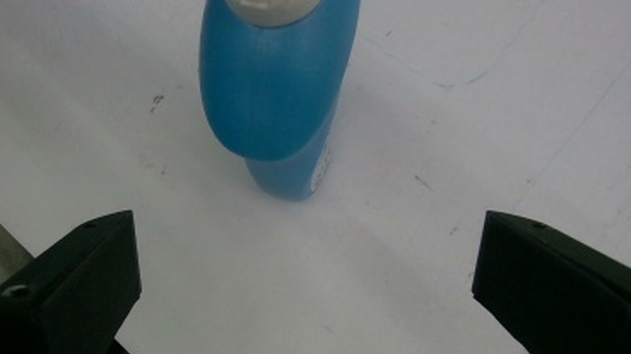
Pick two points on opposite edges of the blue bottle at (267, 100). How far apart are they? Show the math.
Real size: about 4.7 cm
Edge pixels: (202, 100), (336, 100)
Size in the image = 336 - 202 = 134 px
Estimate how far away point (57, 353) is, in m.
0.063
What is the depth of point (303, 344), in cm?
26.8
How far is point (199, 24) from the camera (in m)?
0.302
